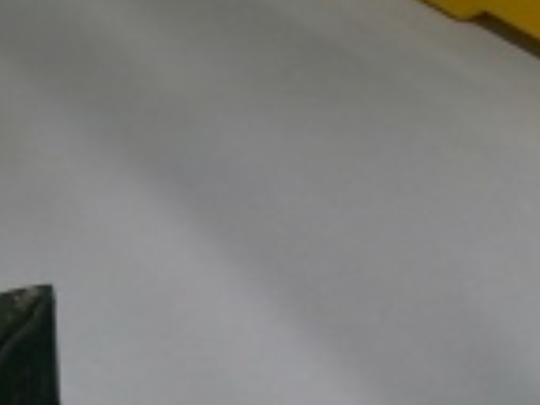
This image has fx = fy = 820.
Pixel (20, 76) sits 273 mm from the camera.
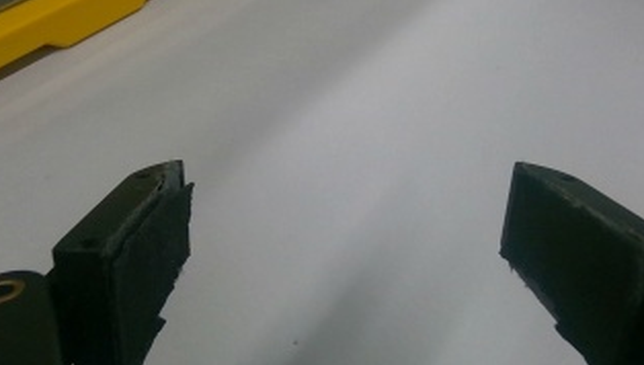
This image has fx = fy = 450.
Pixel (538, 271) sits 91 mm from the camera.
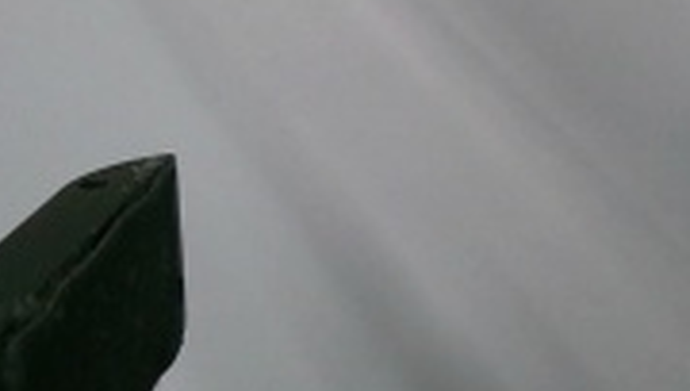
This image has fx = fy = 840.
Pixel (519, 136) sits 165 mm from the camera.
